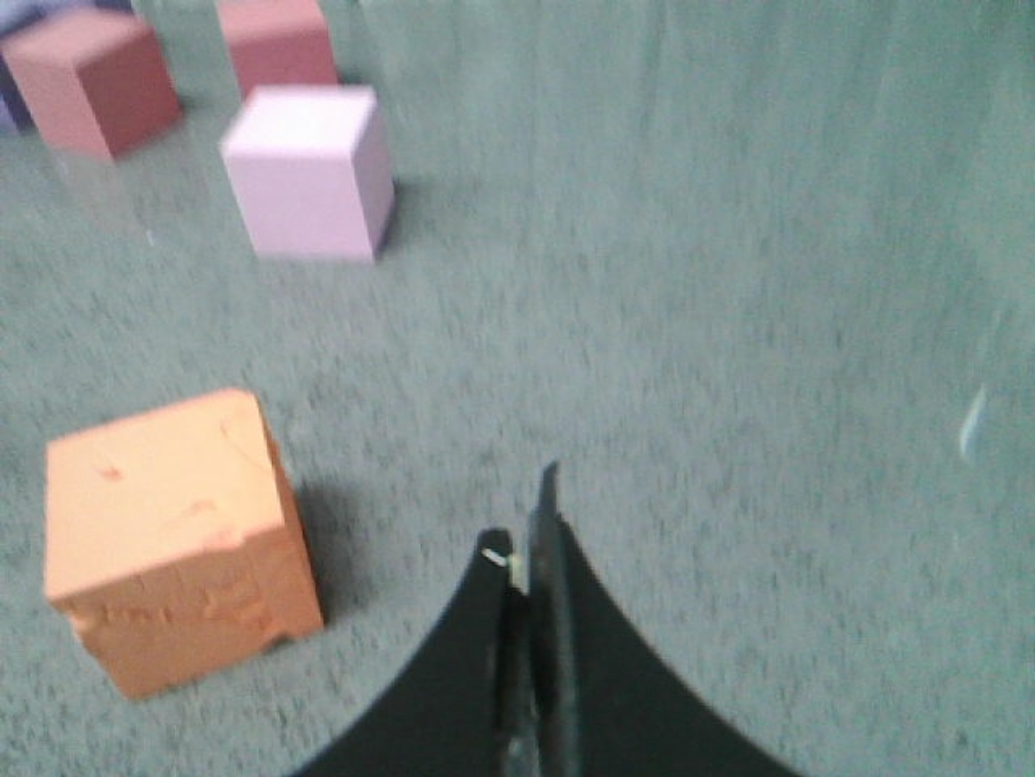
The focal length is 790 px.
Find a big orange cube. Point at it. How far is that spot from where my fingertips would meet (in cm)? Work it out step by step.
Where the fingertips would meet: pixel (532, 588), depth: about 11.7 cm
Big orange cube: pixel (178, 559), depth: about 22.0 cm
Forward = object depth - fingertip depth = 22.0 - 11.7 = 10.3 cm
Right of the fingertips: about -9.4 cm
Down from the fingertips: about 2.0 cm
Distance = sqrt(forward^2 + right^2 + down^2) = sqrt(10.3^2 + (-9.4)^2 + 2.0^2) = 14.1 cm
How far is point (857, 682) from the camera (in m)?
0.247
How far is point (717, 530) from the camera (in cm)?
28.9
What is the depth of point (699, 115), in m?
0.520
